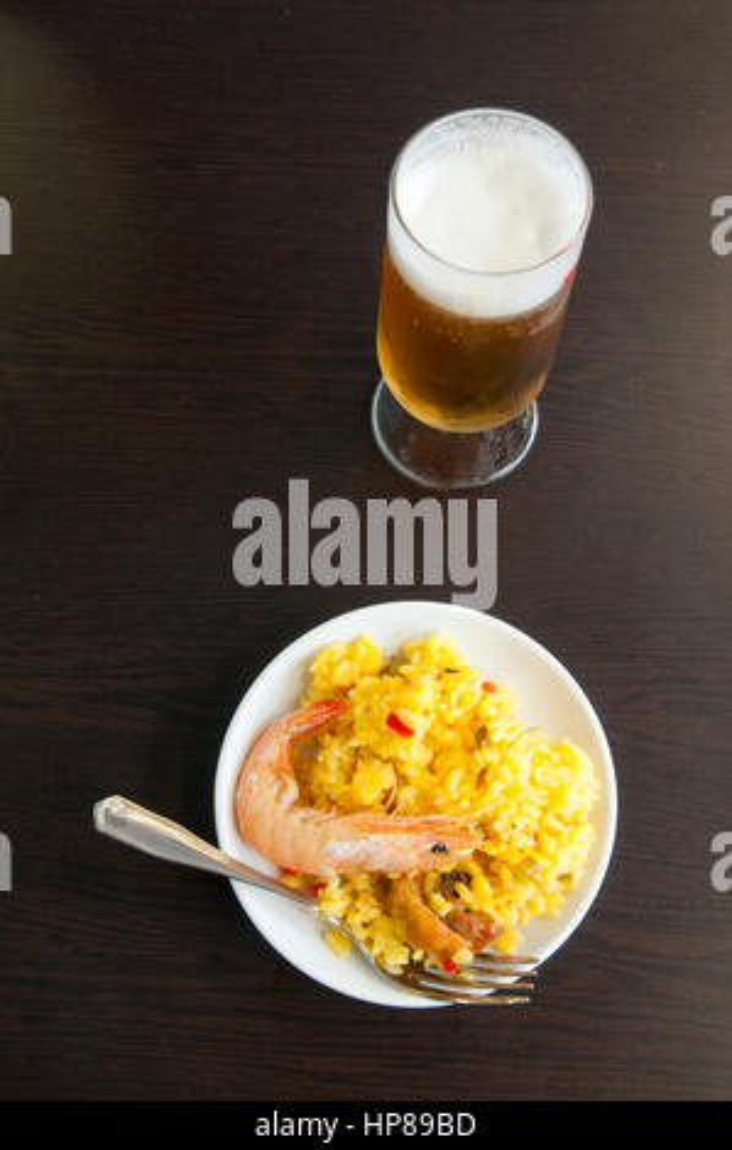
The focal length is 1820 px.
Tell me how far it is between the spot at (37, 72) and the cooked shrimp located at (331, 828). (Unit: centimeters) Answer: 37.6 cm
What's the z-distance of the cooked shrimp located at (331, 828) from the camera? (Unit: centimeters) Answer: 72.7 cm
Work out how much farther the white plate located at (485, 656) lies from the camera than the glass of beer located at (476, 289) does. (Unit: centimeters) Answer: 10.4 cm
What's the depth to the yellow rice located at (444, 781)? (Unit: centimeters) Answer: 74.0 cm
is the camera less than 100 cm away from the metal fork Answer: Yes
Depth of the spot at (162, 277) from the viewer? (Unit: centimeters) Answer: 82.2 cm
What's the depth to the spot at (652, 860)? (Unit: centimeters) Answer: 76.9 cm
